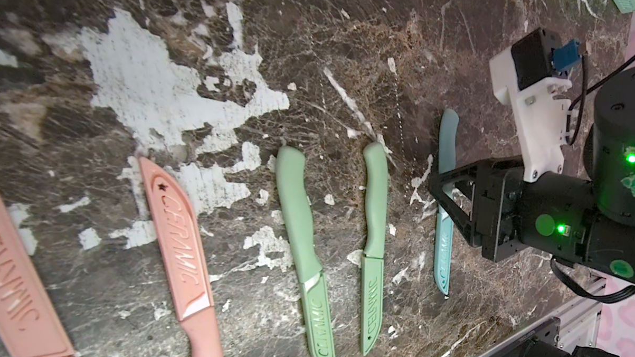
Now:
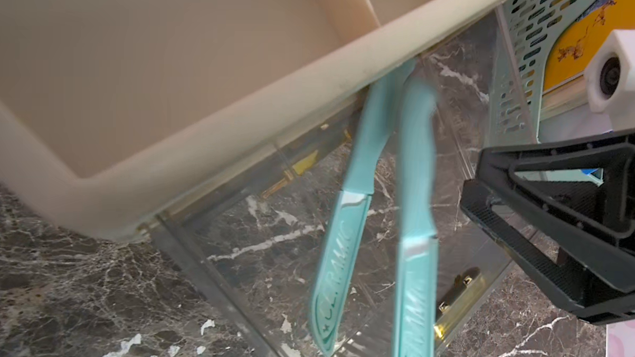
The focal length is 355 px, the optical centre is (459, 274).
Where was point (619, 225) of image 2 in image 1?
moved
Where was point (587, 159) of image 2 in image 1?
moved
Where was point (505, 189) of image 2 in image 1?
moved
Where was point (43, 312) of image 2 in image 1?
out of view
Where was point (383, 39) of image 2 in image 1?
out of view
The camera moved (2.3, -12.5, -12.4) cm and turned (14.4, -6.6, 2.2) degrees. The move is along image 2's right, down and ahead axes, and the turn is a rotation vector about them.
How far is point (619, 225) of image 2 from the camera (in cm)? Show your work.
In image 1: it moved, so can't triangulate
Depth by eye ~ 14.6 cm
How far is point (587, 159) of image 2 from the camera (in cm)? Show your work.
In image 1: it moved, so can't triangulate
Depth by eye ~ 15.8 cm
